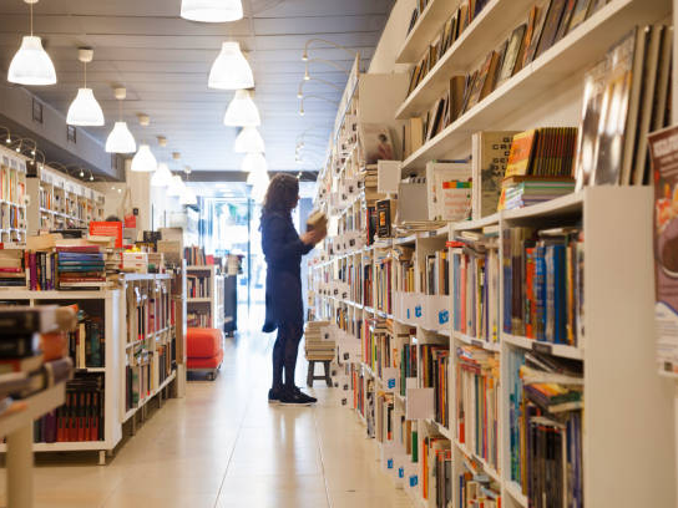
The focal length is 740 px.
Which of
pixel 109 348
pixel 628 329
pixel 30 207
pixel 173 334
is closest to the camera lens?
pixel 628 329

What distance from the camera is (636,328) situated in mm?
1574

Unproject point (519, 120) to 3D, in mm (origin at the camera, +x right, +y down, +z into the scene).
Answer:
(723, -538, 2970)

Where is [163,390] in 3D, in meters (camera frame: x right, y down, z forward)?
(-1.53, 1.19, 6.47)

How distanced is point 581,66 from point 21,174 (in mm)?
9756

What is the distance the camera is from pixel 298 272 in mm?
6093

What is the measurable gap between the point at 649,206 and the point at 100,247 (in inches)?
134

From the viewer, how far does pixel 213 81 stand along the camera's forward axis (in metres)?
4.89

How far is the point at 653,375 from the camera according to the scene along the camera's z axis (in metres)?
1.58

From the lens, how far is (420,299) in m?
3.10

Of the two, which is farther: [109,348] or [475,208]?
[109,348]

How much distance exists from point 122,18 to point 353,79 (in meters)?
2.27

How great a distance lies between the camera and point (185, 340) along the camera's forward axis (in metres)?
6.74

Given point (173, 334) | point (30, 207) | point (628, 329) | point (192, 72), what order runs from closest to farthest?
point (628, 329)
point (173, 334)
point (192, 72)
point (30, 207)

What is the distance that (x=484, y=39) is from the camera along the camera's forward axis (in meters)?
3.17

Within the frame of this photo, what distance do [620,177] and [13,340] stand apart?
4.18 ft

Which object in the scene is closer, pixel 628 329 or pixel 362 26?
pixel 628 329

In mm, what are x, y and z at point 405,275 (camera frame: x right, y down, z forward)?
(330, 108, 3659)

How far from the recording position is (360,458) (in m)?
4.32

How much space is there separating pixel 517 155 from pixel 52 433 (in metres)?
3.20

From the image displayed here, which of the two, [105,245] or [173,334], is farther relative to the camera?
[173,334]

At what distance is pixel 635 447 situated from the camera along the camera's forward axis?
157cm

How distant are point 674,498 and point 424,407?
151cm
